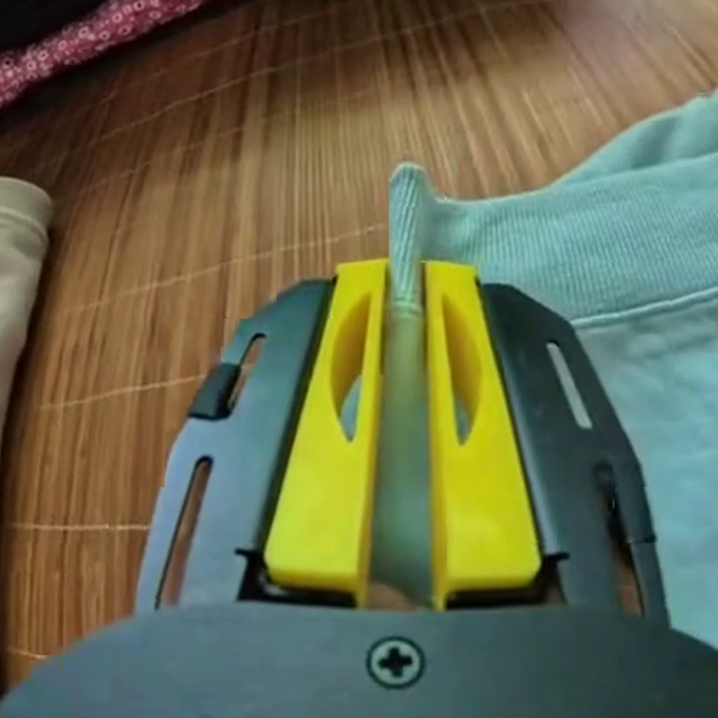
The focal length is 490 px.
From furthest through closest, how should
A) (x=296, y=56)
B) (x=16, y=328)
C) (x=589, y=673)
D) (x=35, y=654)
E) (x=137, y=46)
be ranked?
(x=137, y=46)
(x=296, y=56)
(x=16, y=328)
(x=35, y=654)
(x=589, y=673)

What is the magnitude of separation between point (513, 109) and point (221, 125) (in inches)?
8.26

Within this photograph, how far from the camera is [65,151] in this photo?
39.7 centimetres

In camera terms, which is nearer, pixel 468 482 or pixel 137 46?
pixel 468 482

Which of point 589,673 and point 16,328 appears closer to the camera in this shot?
point 589,673

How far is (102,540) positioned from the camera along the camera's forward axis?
0.229m

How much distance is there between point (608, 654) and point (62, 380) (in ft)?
1.033

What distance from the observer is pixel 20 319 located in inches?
11.06

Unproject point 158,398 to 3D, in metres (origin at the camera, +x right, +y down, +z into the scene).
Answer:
(-0.106, 0.023, 0.252)

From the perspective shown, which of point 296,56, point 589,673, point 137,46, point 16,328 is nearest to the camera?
point 589,673

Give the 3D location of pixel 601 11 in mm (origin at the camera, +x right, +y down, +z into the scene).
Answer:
(176, -247, 272)

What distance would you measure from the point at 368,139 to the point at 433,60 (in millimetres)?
84

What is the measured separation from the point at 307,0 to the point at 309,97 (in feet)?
0.518

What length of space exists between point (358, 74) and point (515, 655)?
0.349 meters

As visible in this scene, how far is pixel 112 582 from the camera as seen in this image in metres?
0.219

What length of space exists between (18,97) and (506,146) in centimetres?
54.9

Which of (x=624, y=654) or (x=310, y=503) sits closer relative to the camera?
(x=624, y=654)

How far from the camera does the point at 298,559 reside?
68 millimetres

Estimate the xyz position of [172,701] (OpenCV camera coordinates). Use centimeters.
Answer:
(-2.2, 4.0, 4.8)

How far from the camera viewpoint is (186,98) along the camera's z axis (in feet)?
1.192

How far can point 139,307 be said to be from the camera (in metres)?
0.282

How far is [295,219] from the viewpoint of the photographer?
10.73 inches

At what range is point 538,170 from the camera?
0.773ft
